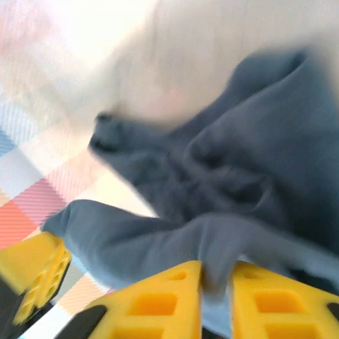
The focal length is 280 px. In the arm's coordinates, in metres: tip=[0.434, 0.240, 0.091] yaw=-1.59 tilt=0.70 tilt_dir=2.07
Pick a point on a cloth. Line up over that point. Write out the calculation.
Cloth: pixel (270, 169)
Where the gripper would land: (290, 172)
Gap right in the image ≈ -0.009 m
Gap up in the image ≈ -0.003 m
Image right, in the arm's axes = (cos(yaw), sin(yaw)) = (cos(-1.59), sin(-1.59)) = (-0.019, -1.000)
Image up, in the arm's axes = (-sin(yaw), cos(yaw)) = (1.000, -0.019)
Move = gap right × image right + gap up × image up = -0.009 × (-0.019, -1.000) + (-0.003) × (1.000, -0.019) = (-0.003, 0.009) m
New position = tip + move = (0.434, 0.240) + (-0.003, 0.009) = (0.431, 0.249) m
Length of the move = √((-0.003)² + 0.009²) = 0.009 m
Lined up before the move (within 0.02 m)? 0.009 < 0.02, so yes
